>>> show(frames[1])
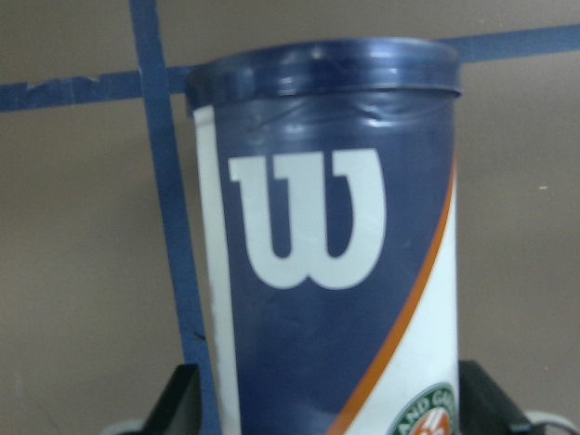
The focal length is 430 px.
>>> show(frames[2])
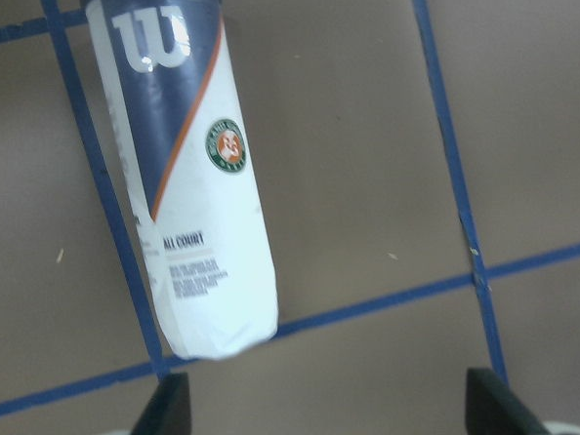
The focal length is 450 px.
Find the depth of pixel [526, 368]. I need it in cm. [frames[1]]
Maybe 18.3 cm.
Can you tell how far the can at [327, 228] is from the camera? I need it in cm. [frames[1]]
I'd say 9.6 cm.
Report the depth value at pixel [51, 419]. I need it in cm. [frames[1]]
It's roughly 17.8 cm from the lens.
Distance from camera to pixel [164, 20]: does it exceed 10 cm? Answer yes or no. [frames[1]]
Yes
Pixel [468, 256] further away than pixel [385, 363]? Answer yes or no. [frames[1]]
Yes
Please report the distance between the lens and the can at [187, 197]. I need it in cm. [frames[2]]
Approximately 23.5 cm.
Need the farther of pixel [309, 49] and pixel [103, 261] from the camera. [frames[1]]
Pixel [103, 261] is more distant.
